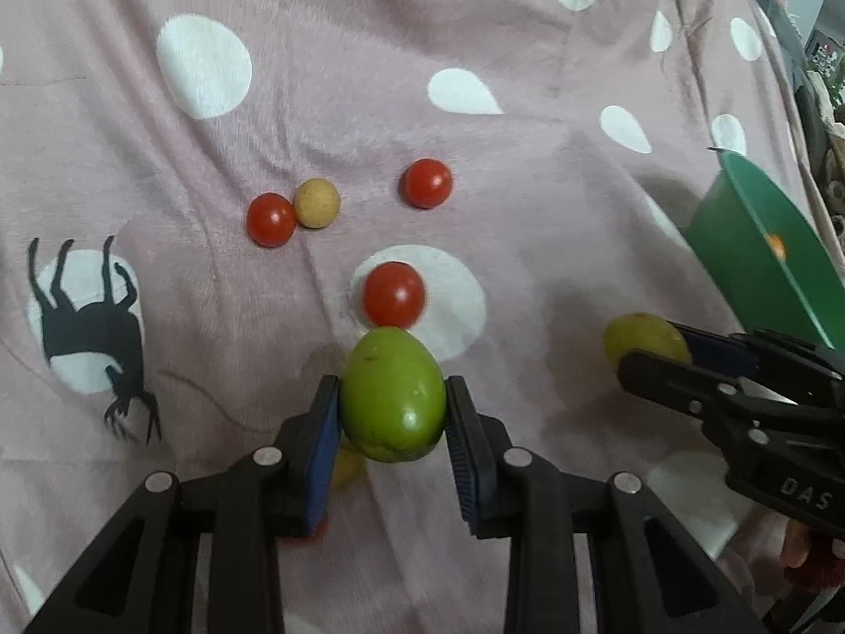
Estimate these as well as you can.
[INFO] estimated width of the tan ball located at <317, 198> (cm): 2.5
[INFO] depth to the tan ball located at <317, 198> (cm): 19.0
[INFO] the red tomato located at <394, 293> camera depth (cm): 15.7
